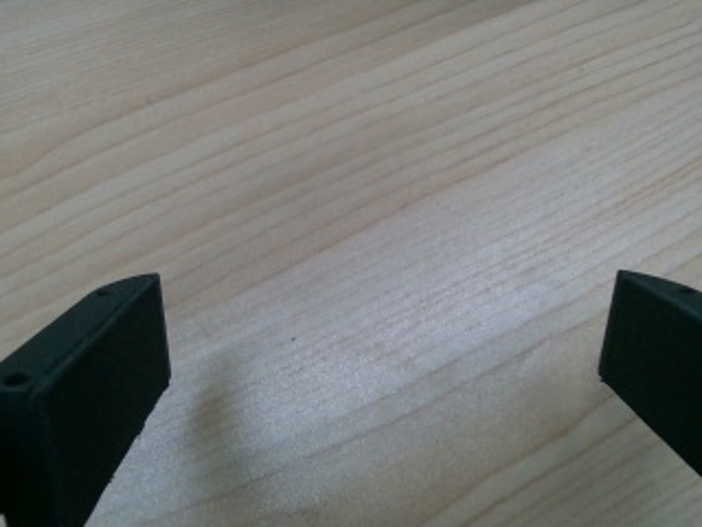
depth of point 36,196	123 mm
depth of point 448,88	140 mm
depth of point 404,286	111 mm
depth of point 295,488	91 mm
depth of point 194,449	94 mm
